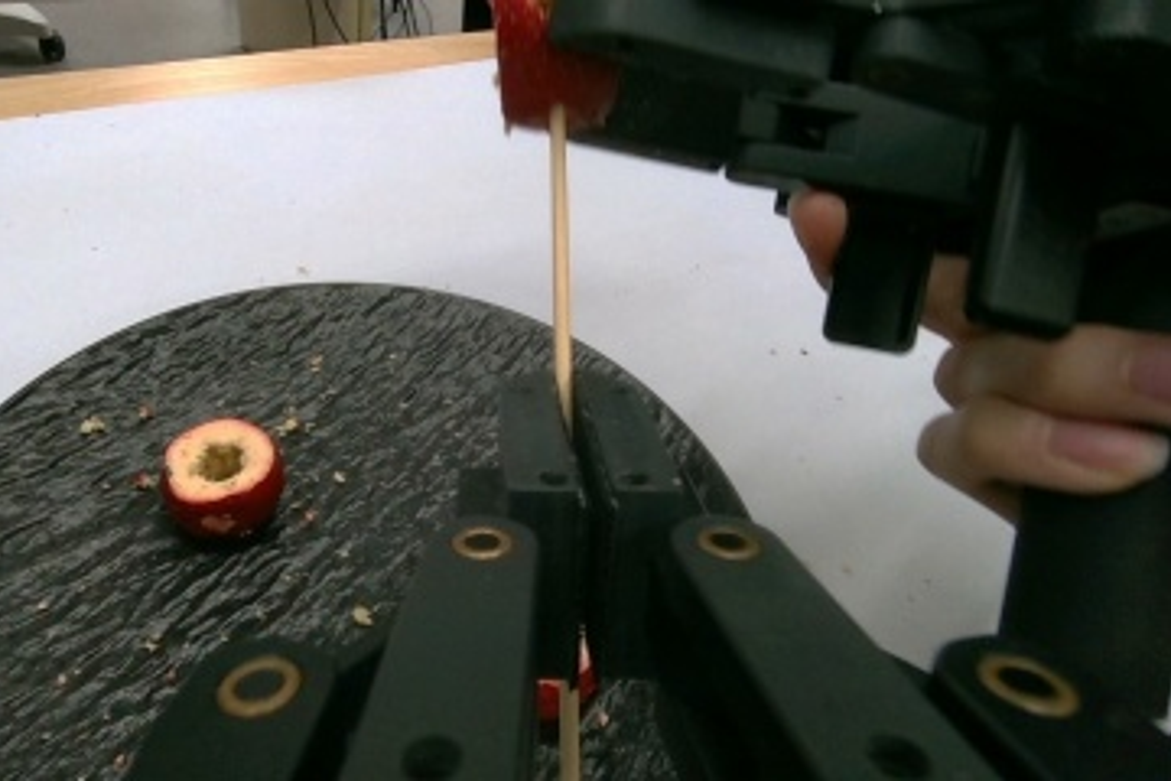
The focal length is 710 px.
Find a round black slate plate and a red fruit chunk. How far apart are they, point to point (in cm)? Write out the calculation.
Round black slate plate: at (43, 610), depth ≈ 15.6 cm
Red fruit chunk: at (551, 76), depth ≈ 9.6 cm
Gap across the image ≈ 14.1 cm
Depth gap = 15.6 - 9.6 = 6.0 cm
Total distance = sqrt(gap across the image^2 + depth gap^2) = sqrt(14.1^2 + 6.0^2) = 15.3 cm
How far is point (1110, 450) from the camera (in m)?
0.110
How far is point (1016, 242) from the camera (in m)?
0.103
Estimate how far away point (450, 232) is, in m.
0.316
